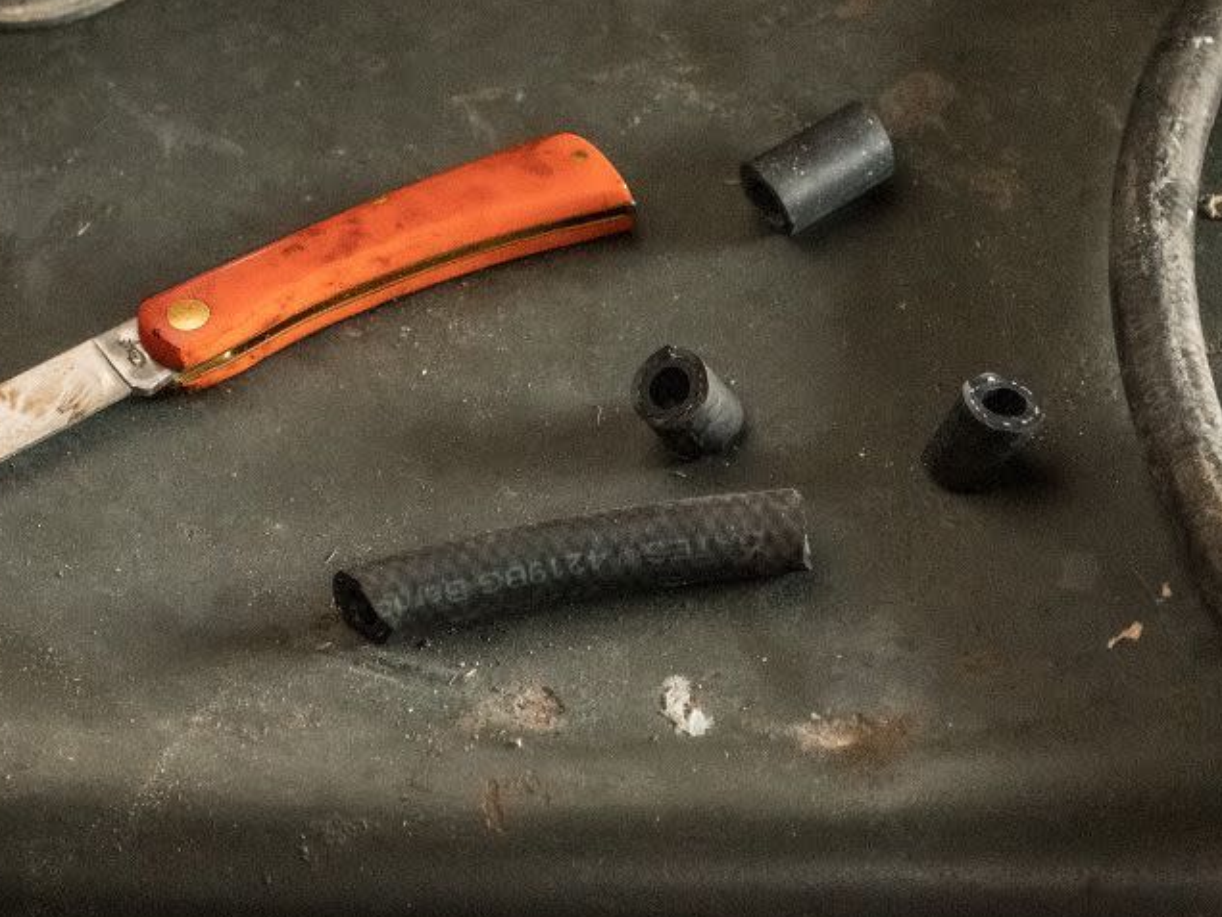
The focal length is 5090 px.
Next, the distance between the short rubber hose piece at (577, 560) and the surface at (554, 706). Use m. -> The 3D distance between the short rubber hose piece at (577, 560) and the surface at (554, 706) comes to 0.028 metres.
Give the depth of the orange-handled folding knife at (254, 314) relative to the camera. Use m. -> The orange-handled folding knife at (254, 314) is at a depth of 1.000 metres.
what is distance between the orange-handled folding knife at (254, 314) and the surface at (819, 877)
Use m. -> The real-world distance between the orange-handled folding knife at (254, 314) and the surface at (819, 877) is approximately 0.163 metres.
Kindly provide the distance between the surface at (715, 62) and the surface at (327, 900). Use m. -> Going straight from the surface at (715, 62) to the surface at (327, 900) covers 0.216 metres.
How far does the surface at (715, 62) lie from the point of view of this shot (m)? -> In this image, the depth of the surface at (715, 62) is roughly 1.057 metres.
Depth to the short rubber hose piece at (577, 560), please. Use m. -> Along the camera's viewing axis, the short rubber hose piece at (577, 560) is 0.955 metres out.
